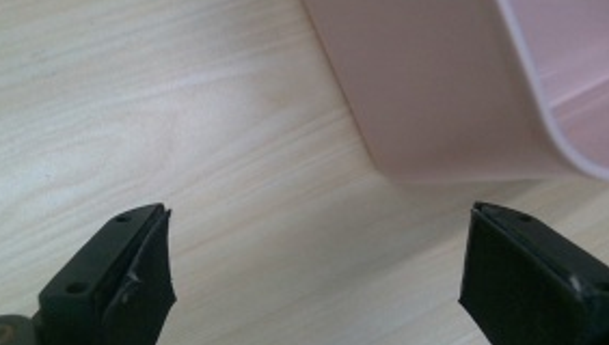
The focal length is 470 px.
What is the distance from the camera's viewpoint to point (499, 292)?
0.091 m

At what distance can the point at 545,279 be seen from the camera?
77mm

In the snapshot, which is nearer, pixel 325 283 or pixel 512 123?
pixel 512 123

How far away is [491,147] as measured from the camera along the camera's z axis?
152 mm

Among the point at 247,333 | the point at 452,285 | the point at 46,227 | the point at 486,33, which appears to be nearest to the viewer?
the point at 486,33

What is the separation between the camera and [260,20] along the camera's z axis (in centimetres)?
23.6

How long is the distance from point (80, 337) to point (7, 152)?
6.83 inches

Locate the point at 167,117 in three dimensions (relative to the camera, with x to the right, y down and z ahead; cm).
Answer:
(-6.6, -2.6, 22.2)

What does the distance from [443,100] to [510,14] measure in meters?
0.043

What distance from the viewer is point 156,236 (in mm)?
90

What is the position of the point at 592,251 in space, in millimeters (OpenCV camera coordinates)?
(169, 47, 284)

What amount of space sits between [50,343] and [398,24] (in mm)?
148

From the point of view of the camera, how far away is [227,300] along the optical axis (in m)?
0.225

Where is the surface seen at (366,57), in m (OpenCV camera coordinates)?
(0.025, -0.048, 0.204)

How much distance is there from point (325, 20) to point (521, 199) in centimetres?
14.9

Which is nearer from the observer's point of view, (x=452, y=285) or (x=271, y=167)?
(x=271, y=167)

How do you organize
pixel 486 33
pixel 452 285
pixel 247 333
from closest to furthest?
pixel 486 33 → pixel 247 333 → pixel 452 285

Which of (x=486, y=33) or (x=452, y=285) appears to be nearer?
(x=486, y=33)

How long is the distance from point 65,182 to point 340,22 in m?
0.143

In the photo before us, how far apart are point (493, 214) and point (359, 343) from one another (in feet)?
0.551

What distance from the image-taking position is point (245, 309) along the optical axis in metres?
0.227

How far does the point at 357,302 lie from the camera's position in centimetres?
24.3

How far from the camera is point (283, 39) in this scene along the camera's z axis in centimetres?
23.9
